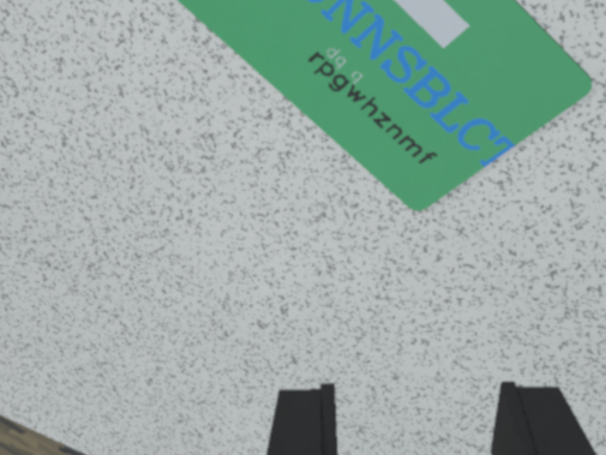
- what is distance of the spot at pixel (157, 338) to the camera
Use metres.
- About 0.268 m.
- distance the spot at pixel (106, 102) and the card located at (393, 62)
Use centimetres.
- About 7.6 cm.
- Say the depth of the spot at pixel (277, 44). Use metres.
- About 0.188 m.
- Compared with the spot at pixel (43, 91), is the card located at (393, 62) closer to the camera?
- Yep.
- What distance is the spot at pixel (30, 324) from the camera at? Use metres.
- About 0.283 m.
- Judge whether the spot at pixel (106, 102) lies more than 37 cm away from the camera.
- Nope.
